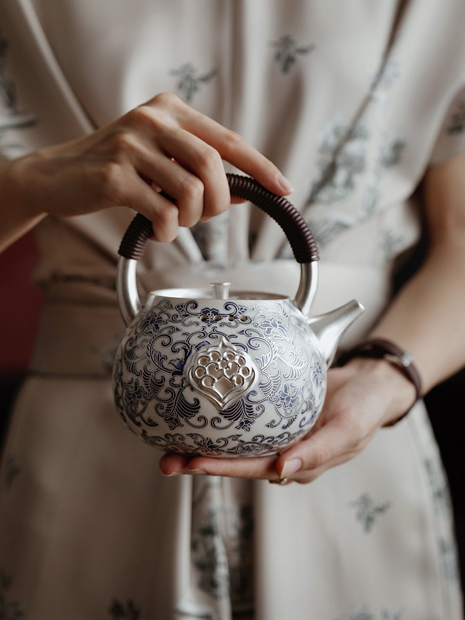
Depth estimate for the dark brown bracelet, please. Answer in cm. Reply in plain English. About 64.6 cm.
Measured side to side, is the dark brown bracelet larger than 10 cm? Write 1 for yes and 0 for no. 0
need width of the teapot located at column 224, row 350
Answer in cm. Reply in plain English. The teapot located at column 224, row 350: about 15.2 cm.
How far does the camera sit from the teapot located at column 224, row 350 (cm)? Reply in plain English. Roughly 49.9 cm from the viewpoint.
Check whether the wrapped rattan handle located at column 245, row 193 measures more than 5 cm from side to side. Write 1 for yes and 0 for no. 1
